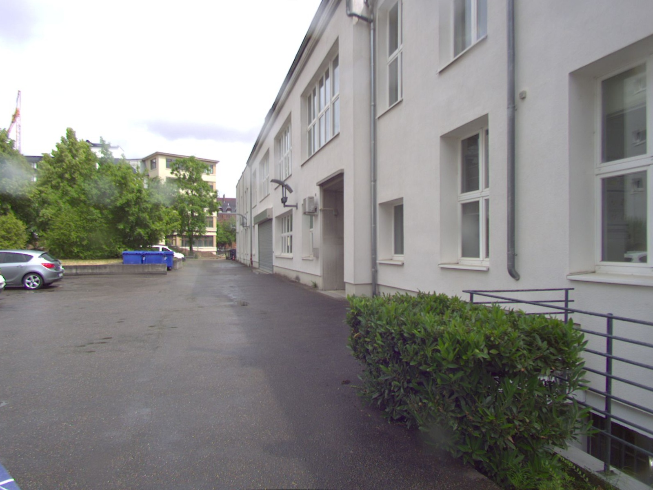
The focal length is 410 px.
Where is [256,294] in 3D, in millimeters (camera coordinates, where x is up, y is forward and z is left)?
(-1573, 13230, 2312)

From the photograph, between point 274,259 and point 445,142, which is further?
point 274,259

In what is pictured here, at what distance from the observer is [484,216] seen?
7.27 m

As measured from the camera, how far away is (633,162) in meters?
4.91

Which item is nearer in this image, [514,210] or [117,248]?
[514,210]

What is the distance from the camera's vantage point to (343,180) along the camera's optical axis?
11756 mm

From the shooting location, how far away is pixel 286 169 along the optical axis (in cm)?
2018

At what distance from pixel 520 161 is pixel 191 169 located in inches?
2223

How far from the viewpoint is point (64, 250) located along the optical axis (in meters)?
27.0

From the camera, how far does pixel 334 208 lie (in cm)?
1359

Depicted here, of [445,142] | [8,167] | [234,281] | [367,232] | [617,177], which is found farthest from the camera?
[8,167]

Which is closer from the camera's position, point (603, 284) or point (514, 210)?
point (603, 284)

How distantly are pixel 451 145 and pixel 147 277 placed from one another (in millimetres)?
17420

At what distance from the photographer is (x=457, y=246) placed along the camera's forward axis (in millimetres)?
7907

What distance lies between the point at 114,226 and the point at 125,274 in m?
11.1

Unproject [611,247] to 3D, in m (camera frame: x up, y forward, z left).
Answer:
(-0.03, 5.29, -3.49)

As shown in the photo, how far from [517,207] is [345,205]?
5812mm

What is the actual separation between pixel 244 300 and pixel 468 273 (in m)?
6.91

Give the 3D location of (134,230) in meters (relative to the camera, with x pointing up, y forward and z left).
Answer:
(1.07, 29.35, 14.35)

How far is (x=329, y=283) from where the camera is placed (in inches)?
534

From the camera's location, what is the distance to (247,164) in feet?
111

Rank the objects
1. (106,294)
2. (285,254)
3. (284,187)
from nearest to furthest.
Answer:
(106,294)
(284,187)
(285,254)

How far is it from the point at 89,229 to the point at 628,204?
29281 mm
